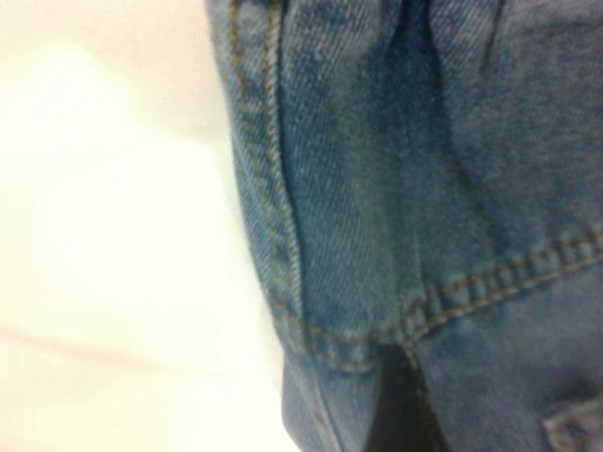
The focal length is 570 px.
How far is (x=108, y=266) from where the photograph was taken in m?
0.181

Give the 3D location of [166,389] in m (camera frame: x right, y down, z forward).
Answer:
(-0.045, 0.054, 0.198)

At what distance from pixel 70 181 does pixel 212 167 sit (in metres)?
0.043

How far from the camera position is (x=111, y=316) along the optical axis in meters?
0.189

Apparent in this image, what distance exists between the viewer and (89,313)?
189 millimetres

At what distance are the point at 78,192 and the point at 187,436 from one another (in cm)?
9.5

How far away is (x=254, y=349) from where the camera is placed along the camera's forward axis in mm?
189

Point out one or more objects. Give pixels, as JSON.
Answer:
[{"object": "denim", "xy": [424, 236]}]

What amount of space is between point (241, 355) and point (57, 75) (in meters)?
0.101

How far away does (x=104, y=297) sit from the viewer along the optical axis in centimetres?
18.6

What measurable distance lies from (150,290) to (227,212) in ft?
0.126

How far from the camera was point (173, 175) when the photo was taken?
16.8 centimetres

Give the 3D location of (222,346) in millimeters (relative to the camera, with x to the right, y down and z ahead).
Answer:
(-24, 38, 189)

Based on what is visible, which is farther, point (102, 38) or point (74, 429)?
point (74, 429)

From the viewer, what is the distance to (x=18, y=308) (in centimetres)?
19.1

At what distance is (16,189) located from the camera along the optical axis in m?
0.174
